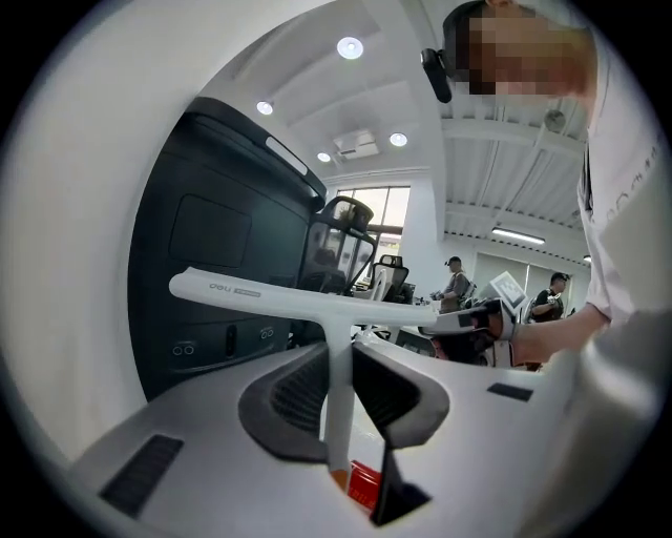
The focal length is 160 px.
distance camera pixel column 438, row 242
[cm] around 398.9 cm
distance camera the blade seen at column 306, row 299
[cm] around 10.8 cm
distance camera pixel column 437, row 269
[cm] around 394.6 cm
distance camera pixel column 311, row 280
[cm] around 84.7 cm
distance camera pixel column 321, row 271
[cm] around 85.8 cm
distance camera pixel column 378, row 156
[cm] around 462.2 cm
